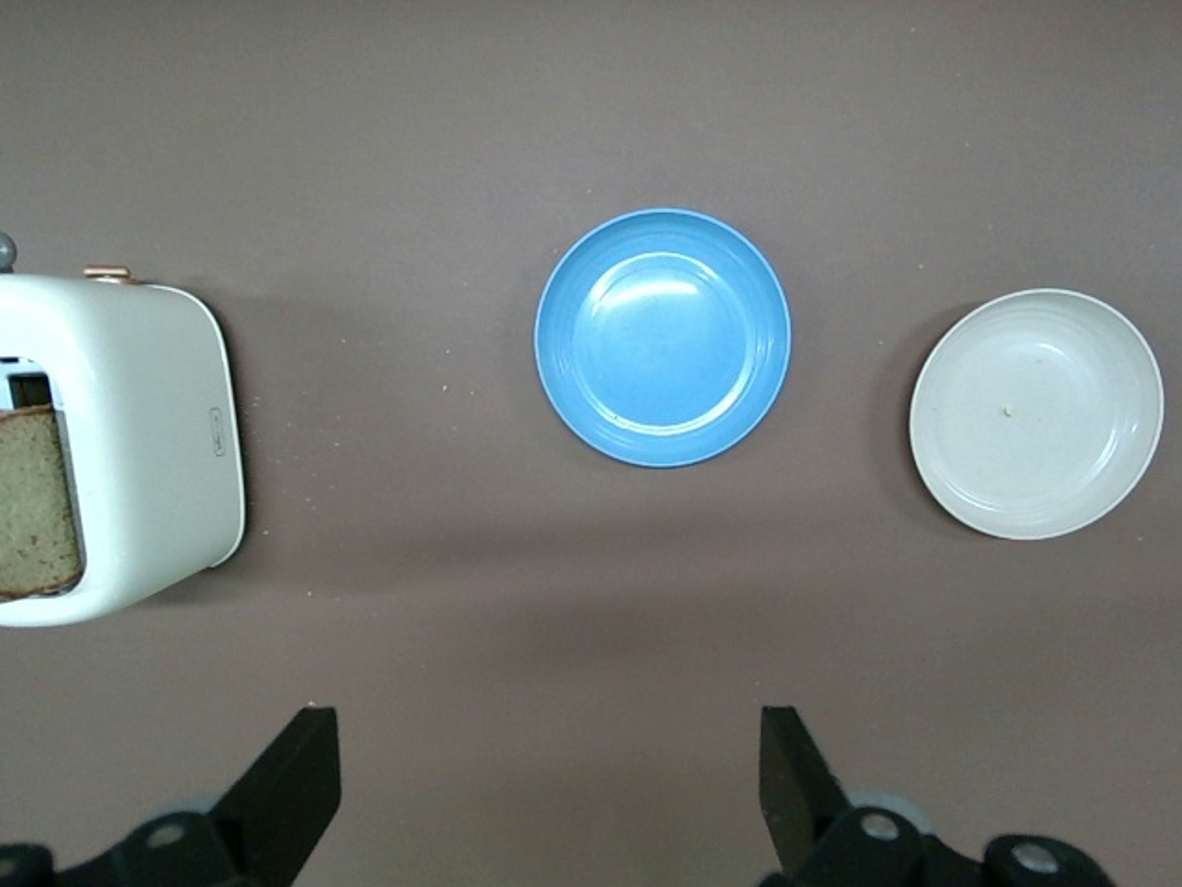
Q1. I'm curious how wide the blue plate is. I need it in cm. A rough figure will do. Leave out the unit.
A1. 20

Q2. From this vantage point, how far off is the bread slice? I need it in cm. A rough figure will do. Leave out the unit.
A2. 42

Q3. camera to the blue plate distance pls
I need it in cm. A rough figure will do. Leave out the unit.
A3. 57

